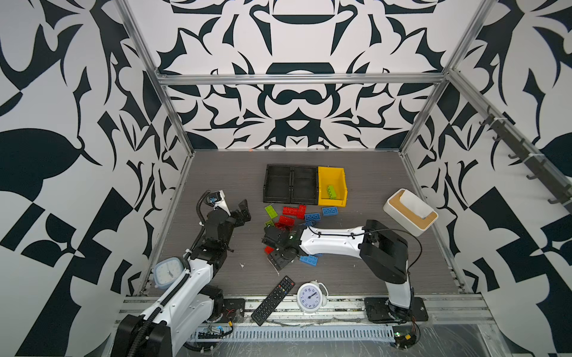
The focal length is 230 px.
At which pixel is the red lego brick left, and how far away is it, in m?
(289, 211), 0.985 m
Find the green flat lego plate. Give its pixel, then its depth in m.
(269, 209), 0.996 m
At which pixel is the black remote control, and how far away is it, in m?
(275, 299), 0.766 m
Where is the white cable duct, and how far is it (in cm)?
(384, 331), 72.1 cm
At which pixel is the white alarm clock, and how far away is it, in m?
(311, 297), 0.757 m
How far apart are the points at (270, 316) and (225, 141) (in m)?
0.865
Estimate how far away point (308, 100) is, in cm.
106.4
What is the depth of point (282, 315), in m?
0.747
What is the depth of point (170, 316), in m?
0.439
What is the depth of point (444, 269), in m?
0.862
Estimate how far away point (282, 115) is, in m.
1.118
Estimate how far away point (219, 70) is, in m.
0.942
